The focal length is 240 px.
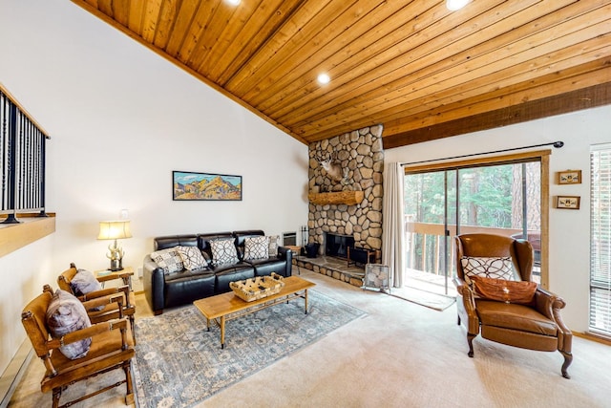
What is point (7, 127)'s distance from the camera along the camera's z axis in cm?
224

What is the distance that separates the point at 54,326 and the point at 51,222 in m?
2.24

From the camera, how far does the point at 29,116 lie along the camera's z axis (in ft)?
8.17

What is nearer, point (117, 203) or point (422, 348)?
point (422, 348)

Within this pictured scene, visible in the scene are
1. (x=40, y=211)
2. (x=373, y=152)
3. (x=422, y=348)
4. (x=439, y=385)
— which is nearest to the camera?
(x=439, y=385)

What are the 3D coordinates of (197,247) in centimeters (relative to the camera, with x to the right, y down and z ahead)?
(-181, 73, 405)

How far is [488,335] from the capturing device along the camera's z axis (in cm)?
235

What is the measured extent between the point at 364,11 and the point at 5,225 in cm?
368

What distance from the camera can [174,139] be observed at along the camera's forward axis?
430 cm

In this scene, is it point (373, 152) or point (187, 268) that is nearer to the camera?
point (187, 268)

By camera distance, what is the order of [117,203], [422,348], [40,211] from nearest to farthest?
[422,348] < [40,211] < [117,203]

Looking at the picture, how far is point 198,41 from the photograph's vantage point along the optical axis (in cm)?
369

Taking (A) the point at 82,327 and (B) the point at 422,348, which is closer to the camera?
(A) the point at 82,327

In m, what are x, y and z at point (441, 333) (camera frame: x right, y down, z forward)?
(1.57, 1.50, 2.79)

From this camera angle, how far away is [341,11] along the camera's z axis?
2662 millimetres

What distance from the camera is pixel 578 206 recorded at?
8.94ft

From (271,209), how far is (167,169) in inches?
88.6

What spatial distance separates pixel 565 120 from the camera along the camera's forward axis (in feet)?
9.14

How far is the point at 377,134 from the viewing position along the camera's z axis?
15.1ft

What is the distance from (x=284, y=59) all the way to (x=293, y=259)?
4.09 m

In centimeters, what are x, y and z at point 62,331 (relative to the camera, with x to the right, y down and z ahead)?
(-159, 83, 158)

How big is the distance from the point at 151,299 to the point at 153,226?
1.37 m

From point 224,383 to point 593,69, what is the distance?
4697 millimetres
